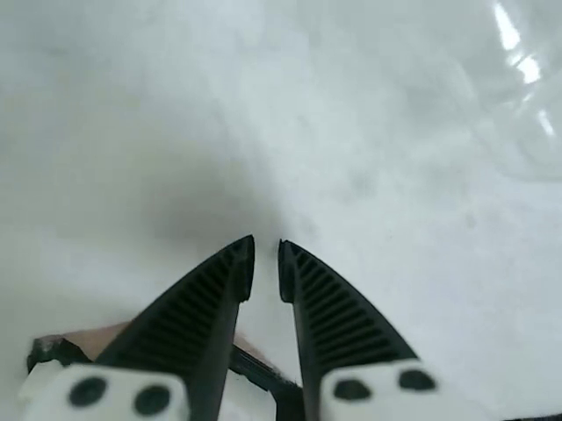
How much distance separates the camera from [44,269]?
15.5cm

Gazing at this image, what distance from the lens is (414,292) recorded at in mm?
153

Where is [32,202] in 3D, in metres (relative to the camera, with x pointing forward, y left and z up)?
(0.145, 0.094, 0.003)

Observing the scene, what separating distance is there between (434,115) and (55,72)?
12.2 cm

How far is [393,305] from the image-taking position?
0.15 m

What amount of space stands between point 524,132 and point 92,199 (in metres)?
0.15

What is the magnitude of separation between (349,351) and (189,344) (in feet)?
0.12

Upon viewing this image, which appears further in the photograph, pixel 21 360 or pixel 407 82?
pixel 21 360

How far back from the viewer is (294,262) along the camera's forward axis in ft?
0.40

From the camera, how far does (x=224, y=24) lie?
119 mm

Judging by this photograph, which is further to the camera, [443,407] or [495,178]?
[495,178]

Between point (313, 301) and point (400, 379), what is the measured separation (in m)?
0.03

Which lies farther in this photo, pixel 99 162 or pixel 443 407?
pixel 99 162

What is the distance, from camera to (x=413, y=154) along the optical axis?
13.3cm

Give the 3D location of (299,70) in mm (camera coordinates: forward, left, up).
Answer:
(123, -3, 44)

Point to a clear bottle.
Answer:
(527, 87)

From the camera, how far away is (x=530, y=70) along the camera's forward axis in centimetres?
11.8

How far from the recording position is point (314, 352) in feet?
0.29
